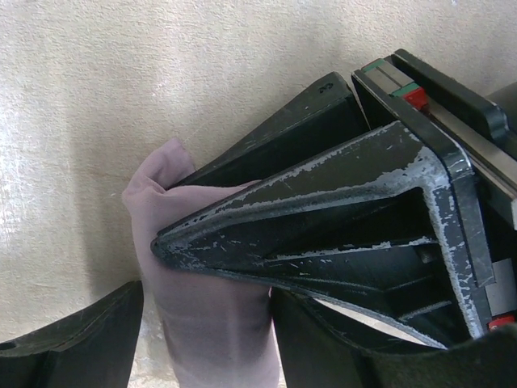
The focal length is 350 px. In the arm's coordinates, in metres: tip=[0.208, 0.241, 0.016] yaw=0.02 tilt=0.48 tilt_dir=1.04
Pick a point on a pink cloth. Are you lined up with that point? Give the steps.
Pink cloth: pixel (213, 309)
Going straight down, the gripper lands at: (203, 284)
Error right in the picture ≈ -0.001 m
Error up in the picture ≈ 0.001 m
Picture right, in the arm's axes = (cos(yaw), sin(yaw)) = (cos(0.02), sin(0.02)) = (1.000, 0.020)
Picture up, in the arm's axes = (-sin(yaw), cos(yaw)) = (-0.020, 1.000)
Move = error right × picture right + error up × picture up = -0.001 × (1.000, 0.020) + 0.001 × (-0.020, 1.000) = (-0.001, 0.001) m
New position = tip + move = (0.208, 0.241) + (-0.001, 0.001) = (0.207, 0.242) m
Distance to move = √((-0.001)² + 0.001²) = 0.001 m
Lined up (within 0.02 m)? 0.001 < 0.02, so yes
